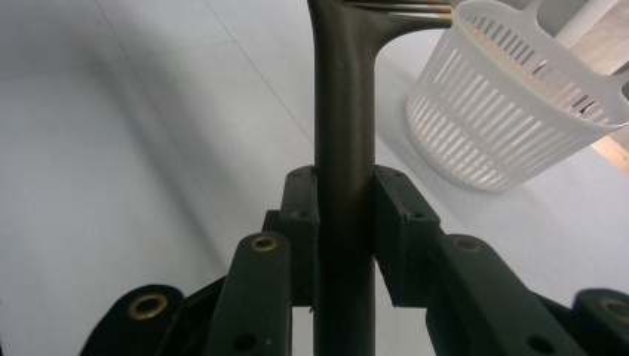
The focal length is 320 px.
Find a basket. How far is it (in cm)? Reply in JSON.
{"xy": [512, 106], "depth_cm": 20.5}
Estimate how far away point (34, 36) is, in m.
0.241
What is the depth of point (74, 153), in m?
0.200
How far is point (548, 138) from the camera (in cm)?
20.9
